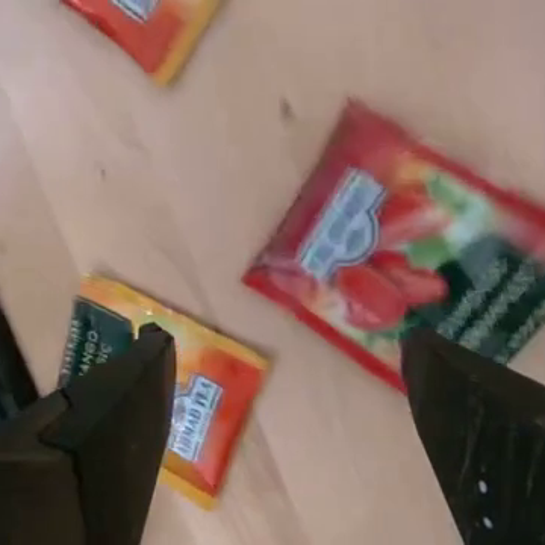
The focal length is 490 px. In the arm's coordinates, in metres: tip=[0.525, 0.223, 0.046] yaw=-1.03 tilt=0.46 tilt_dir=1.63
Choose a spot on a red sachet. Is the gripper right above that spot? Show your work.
Red sachet: at (421, 265)
Spot straight below the gripper: (344, 311)
Offset right in the picture ≈ 0.022 m
Offset up in the picture ≈ 0.015 m
Picture right, in the arm's axes = (cos(yaw), sin(yaw)) = (cos(-1.03), sin(-1.03)) = (0.515, -0.857)
Picture up, in the arm's axes = (-sin(yaw), cos(yaw)) = (0.857, 0.515)
Move = offset right × picture right + offset up × picture up = 0.022 × (0.515, -0.857) + 0.015 × (0.857, 0.515) = (0.024, -0.011) m
Target = tip + move = (0.525, 0.223) + (0.024, -0.011) = (0.549, 0.212) m
Length of the move = √(0.024² + (-0.011)²) = 0.026 m
Lined up (within 0.02 m)? 0.026 ≥ 0.02, so no
